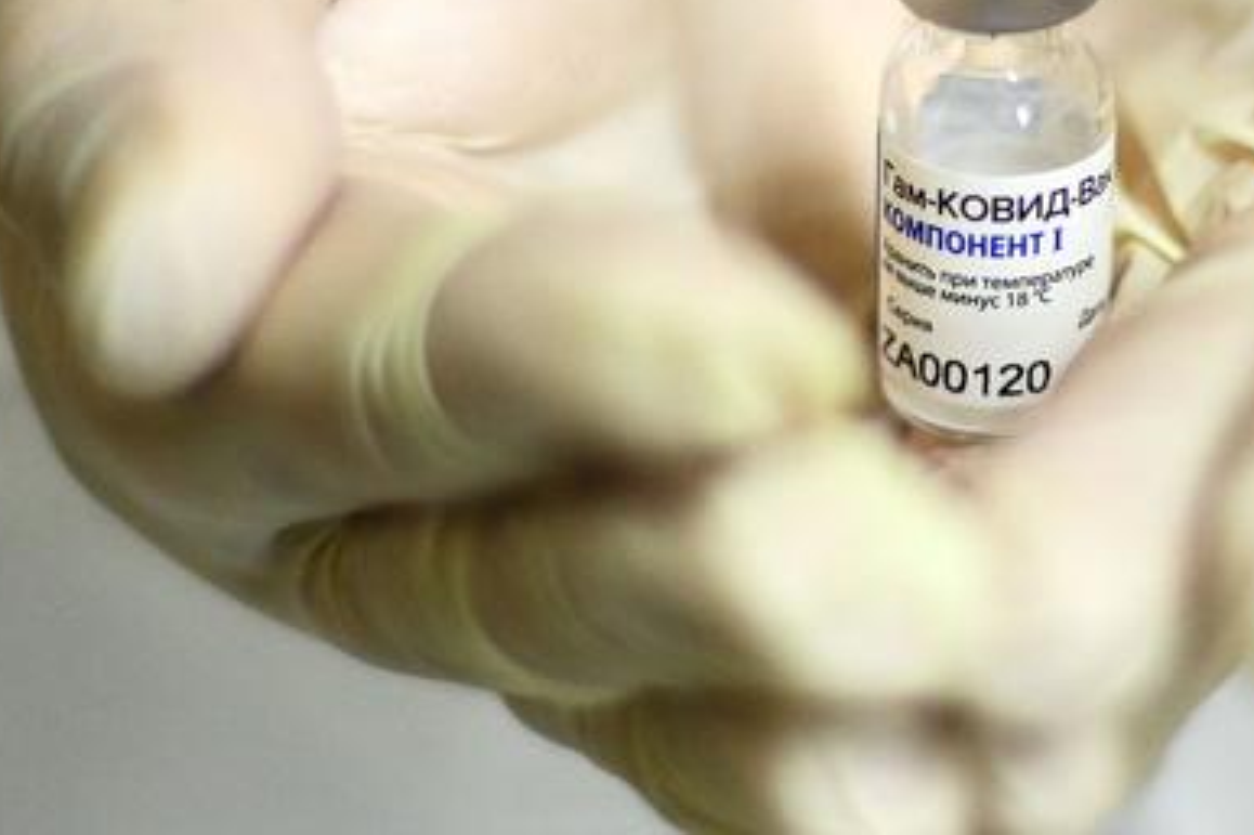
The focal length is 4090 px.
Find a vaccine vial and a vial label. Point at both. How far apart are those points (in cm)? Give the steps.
Vaccine vial: pixel (995, 151), depth ≈ 27.5 cm
Vial label: pixel (989, 284), depth ≈ 26.5 cm
Difference across the image ≈ 0.8 cm
Depth difference = 27.5 - 26.5 = 1.0 cm
Straight-line distance = √(difference across the image² + depth difference²) = √(0.8² + 1.0²) = 1.3 cm
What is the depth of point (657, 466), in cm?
21.8
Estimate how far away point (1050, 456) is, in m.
0.226
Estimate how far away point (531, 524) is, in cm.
22.9
